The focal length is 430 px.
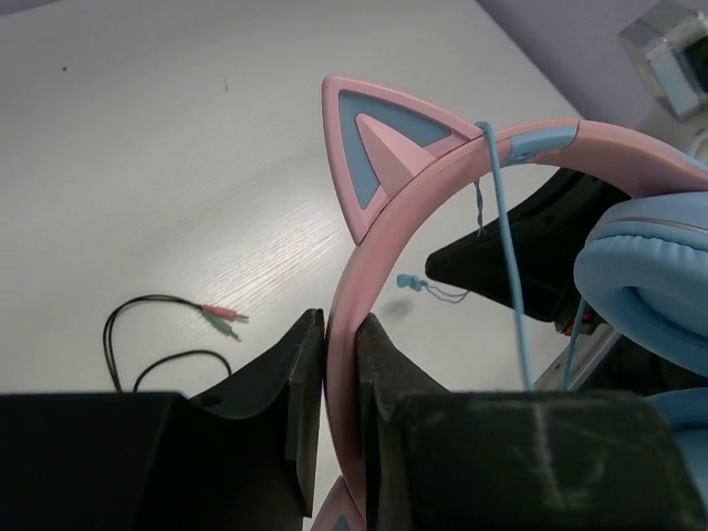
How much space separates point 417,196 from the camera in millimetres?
133

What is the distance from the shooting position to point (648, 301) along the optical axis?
163mm

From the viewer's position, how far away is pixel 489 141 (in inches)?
5.32

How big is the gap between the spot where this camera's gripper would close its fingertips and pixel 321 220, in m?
0.357

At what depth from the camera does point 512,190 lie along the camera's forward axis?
1.924ft

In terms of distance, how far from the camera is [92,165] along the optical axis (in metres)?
0.448

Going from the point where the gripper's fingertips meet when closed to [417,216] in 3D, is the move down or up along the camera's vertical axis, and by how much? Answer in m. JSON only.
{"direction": "up", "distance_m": 0.033}

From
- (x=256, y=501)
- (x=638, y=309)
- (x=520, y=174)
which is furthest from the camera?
(x=520, y=174)

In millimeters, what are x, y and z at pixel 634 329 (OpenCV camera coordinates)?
(112, 23, 174)

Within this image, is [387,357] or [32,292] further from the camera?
[32,292]

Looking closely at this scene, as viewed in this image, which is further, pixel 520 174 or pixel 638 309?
pixel 520 174

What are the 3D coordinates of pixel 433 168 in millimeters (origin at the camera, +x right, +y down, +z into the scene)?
(24, -32, 135)

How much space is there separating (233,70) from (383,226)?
49.3cm

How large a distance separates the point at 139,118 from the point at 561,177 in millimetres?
445

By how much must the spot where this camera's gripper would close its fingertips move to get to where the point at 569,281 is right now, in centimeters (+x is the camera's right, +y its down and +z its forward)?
(12.5, -1.1, 9.3)

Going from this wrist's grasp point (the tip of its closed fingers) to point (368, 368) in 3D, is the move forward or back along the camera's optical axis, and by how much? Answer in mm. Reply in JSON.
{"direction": "back", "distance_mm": 57}

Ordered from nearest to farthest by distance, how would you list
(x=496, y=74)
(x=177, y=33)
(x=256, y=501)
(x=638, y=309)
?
1. (x=256, y=501)
2. (x=638, y=309)
3. (x=177, y=33)
4. (x=496, y=74)

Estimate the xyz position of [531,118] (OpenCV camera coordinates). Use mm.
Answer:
(261, -229, 644)

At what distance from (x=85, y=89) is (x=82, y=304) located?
0.811 feet

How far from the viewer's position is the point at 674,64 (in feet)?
0.584

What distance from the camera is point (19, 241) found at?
1.331 feet

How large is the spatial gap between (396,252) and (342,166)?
32 millimetres

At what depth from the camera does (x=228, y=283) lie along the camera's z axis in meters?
0.445

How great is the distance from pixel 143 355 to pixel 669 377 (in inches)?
20.46

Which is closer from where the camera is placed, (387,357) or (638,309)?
(387,357)

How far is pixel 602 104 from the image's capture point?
26.08 inches

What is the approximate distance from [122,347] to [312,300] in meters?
0.187
